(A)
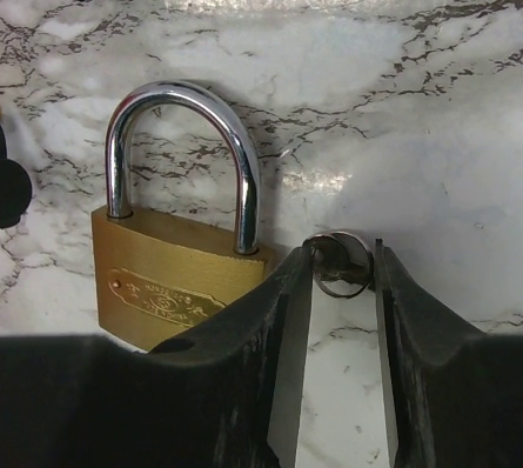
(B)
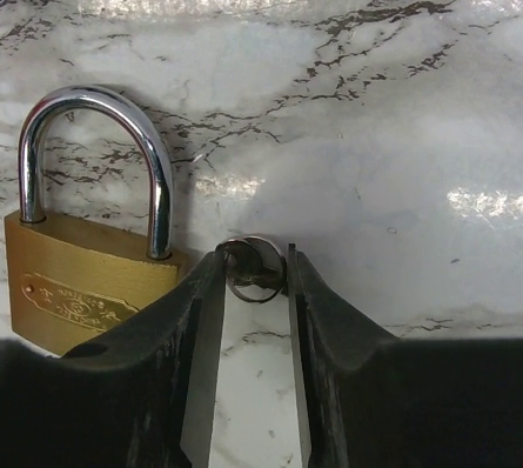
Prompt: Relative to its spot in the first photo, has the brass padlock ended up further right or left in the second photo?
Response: left

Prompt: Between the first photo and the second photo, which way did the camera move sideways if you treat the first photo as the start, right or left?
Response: right

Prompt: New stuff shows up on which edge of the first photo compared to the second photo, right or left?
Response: left

